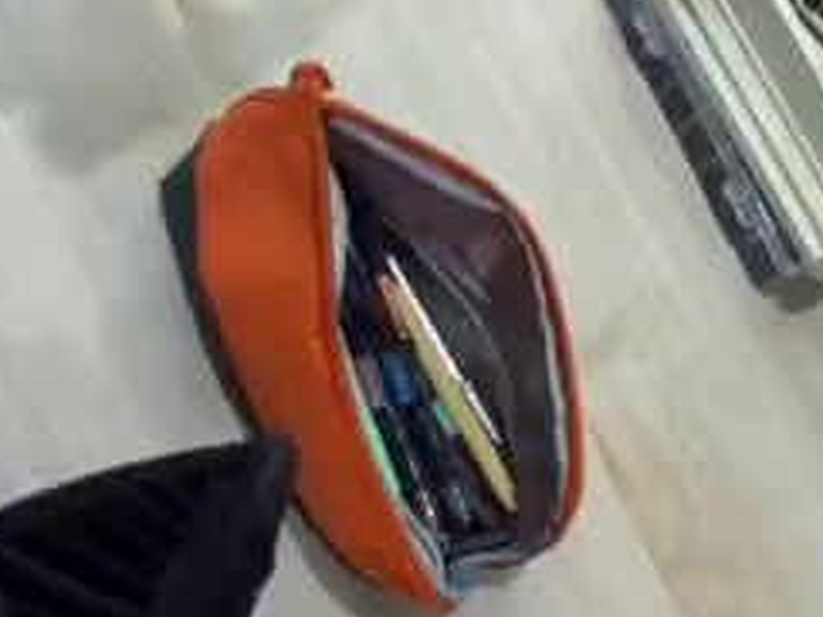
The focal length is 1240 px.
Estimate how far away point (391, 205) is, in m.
0.509
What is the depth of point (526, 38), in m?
0.649
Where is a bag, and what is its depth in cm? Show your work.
Pixel: (384, 384)
Edges: (246, 96), (532, 557)
Apparent span = √((532 - 246)² + (557 - 96)²) = 543 px
Physical span ≈ 21.8 cm
Distance = focal length × physical span / apparent span = 1240 × 21.8 / 543 = 49.8 cm
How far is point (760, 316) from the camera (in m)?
0.661
